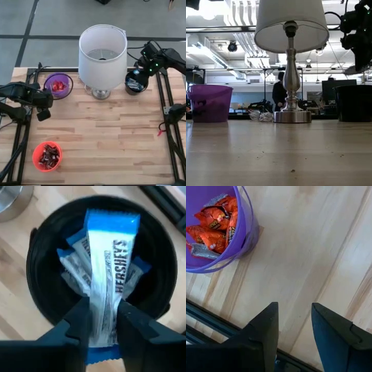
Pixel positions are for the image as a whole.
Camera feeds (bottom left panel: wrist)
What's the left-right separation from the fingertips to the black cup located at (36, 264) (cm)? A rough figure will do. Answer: 7 cm left
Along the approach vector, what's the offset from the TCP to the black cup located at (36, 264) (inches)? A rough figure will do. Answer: 3 in
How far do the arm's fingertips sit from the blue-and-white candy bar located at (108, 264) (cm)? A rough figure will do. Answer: 3 cm
